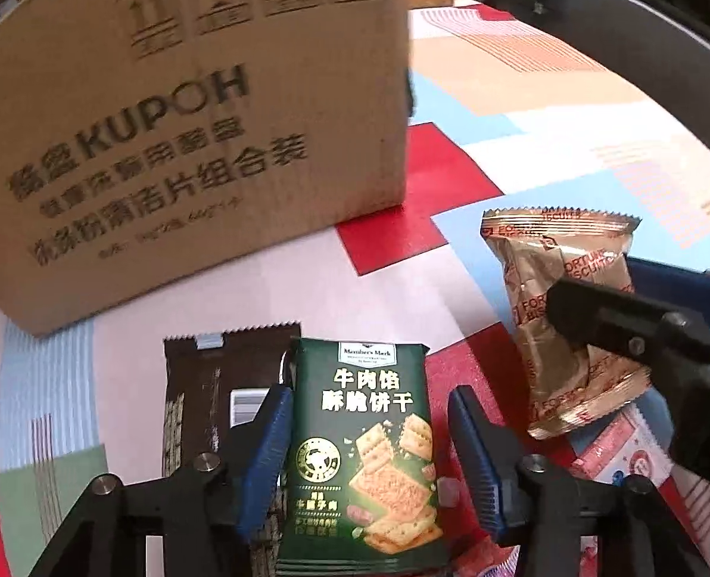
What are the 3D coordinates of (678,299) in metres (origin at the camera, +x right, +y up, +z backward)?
(0.114, -0.003, -0.092)

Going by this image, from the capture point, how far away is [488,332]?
0.15m

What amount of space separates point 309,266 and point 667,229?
0.744ft

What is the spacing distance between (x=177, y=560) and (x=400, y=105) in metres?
0.16

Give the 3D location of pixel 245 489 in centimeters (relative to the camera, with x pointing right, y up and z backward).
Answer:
(-2.5, -4.5, -7.1)

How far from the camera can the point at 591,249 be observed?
10.2 centimetres

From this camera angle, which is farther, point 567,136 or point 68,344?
point 567,136

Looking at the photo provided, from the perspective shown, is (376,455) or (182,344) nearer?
(376,455)

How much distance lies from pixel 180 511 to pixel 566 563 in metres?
0.07

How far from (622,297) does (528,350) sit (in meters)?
0.04

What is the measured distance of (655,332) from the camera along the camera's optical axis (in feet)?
0.21

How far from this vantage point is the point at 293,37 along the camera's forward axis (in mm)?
97

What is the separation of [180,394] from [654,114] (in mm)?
466

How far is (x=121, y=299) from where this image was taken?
0.16m

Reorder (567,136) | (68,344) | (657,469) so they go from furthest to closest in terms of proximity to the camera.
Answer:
(567,136) → (68,344) → (657,469)

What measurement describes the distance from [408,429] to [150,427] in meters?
0.11

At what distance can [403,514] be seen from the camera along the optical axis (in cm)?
9.7

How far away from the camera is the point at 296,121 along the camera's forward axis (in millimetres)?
125

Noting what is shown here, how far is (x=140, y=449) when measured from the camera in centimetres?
12.8

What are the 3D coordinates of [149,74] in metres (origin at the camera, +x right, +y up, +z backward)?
(-0.066, 0.068, -0.088)

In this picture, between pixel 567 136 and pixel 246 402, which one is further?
pixel 567 136

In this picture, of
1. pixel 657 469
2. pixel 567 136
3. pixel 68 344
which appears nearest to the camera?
pixel 657 469

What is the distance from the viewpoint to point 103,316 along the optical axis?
166mm
